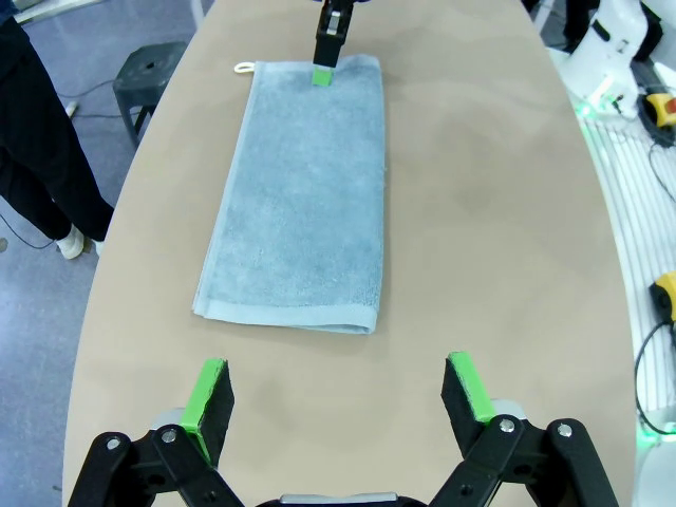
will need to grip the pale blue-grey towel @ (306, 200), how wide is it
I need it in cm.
~16.6 centimetres.
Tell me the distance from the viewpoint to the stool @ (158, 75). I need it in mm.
~1112 millimetres.
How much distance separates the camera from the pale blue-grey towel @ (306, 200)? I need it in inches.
~15.2 inches.
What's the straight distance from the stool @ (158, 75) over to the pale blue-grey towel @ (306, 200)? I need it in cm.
~109.0 centimetres.
